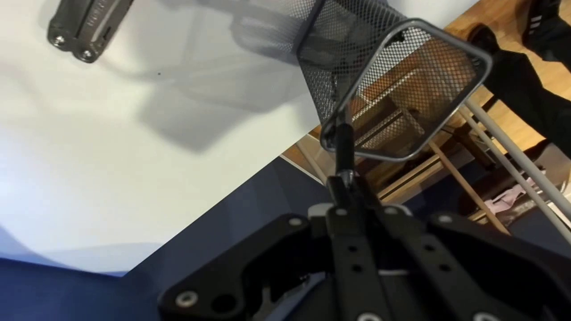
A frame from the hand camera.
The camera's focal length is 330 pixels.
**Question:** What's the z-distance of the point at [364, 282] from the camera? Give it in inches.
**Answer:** 3 in

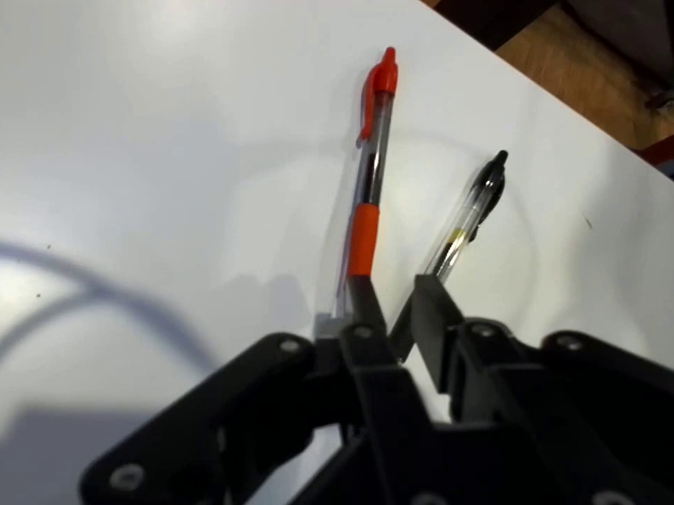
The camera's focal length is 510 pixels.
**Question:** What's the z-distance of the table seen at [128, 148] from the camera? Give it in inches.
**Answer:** 8 in

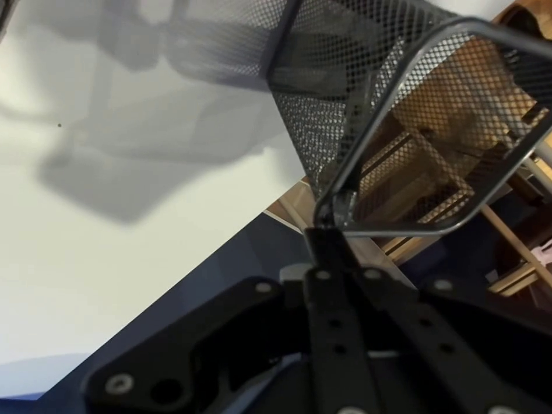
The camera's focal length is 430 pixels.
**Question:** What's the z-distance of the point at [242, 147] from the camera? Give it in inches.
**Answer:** 11 in

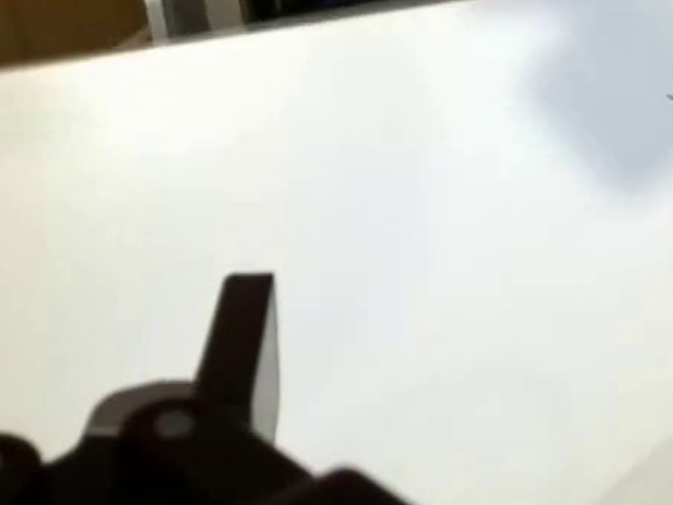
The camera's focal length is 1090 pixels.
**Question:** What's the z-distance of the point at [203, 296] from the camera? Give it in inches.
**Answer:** 22 in

